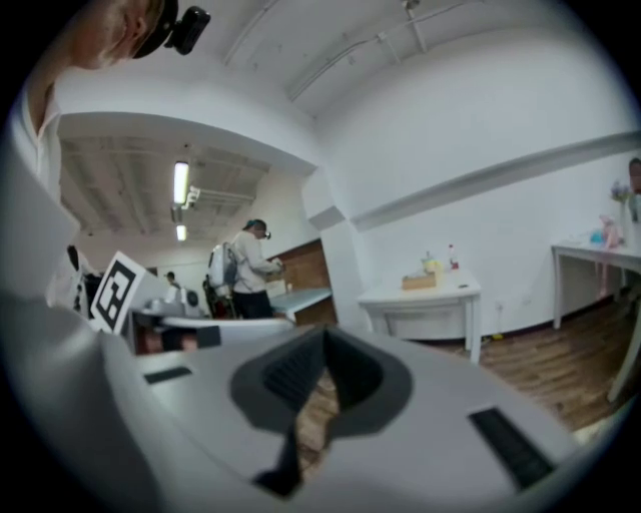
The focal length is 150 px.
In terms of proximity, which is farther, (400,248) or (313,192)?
(313,192)

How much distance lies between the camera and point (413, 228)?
1.269m

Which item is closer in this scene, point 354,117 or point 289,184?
point 354,117

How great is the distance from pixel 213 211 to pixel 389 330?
15.965 ft

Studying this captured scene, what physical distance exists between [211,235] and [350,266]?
6029 mm

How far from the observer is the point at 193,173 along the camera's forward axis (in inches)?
86.09

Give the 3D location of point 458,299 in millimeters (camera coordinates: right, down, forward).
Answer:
(731, 245, 636)

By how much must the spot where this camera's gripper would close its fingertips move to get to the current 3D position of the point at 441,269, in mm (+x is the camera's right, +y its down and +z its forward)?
(910, 63, 872)

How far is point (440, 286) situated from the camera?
0.812 m

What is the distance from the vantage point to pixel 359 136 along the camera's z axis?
4.419ft

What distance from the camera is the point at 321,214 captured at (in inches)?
62.10

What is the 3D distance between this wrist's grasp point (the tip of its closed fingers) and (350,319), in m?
1.666

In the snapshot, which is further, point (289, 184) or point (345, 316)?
point (289, 184)

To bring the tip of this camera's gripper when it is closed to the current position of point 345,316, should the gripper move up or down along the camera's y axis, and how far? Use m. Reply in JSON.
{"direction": "down", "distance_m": 0.656}

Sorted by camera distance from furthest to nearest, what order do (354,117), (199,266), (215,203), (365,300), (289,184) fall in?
(199,266) → (215,203) → (289,184) → (354,117) → (365,300)

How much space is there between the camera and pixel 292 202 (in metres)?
2.193

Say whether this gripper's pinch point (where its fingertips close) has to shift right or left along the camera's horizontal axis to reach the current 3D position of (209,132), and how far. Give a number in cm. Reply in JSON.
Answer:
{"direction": "left", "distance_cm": 88.1}

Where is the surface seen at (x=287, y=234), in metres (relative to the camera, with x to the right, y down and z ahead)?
(-0.546, -0.297, 2.317)

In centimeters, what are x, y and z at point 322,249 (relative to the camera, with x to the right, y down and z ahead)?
(-1.1, -5.4, 206.3)

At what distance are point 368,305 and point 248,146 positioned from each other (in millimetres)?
1651

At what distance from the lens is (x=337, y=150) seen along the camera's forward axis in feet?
5.082

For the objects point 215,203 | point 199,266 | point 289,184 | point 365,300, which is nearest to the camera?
point 365,300

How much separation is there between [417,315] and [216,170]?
3.877 metres

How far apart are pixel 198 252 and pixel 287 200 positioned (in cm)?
509.8

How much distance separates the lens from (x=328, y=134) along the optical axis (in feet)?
5.261

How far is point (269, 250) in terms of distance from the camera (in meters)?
2.724

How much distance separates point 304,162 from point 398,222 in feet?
3.733
